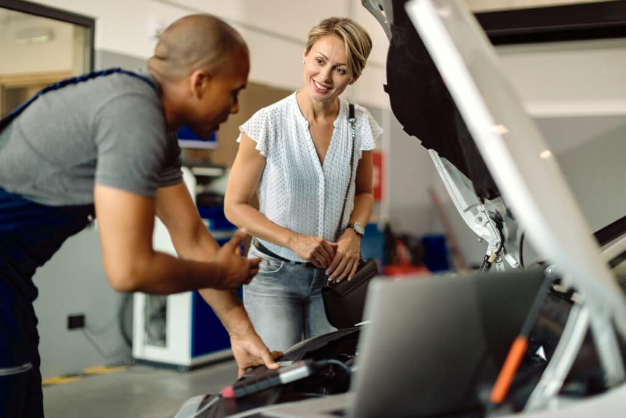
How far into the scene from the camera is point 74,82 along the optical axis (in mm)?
1292

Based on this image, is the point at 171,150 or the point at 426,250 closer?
the point at 171,150

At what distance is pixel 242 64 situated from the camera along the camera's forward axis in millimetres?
1292

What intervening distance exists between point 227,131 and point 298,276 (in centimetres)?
405

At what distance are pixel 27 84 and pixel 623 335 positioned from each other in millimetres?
4493

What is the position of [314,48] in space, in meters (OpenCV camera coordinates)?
(0.00, -0.51, 2.10)

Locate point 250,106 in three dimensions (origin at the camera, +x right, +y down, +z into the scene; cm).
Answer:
(-60, -99, 635)

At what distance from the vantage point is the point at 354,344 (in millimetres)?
1700

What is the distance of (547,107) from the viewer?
9266mm

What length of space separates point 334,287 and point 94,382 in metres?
3.18

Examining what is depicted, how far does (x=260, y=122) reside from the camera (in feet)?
6.95

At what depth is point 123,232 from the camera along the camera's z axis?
111 centimetres

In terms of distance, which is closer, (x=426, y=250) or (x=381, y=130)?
(x=381, y=130)

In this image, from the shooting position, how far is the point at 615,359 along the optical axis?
3.49 feet

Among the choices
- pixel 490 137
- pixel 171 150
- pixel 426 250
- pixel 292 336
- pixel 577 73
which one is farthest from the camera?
pixel 426 250

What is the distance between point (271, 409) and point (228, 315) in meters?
0.46

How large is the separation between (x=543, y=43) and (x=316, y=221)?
7.40m

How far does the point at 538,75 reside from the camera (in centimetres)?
902

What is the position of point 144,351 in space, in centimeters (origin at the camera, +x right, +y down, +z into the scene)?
(-131, 110, 510)

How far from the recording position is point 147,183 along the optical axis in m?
1.14

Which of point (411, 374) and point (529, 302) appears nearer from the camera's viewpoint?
point (411, 374)

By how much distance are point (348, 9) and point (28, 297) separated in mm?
7499

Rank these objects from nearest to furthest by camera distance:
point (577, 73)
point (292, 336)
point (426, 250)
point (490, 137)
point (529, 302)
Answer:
point (490, 137) → point (529, 302) → point (292, 336) → point (577, 73) → point (426, 250)
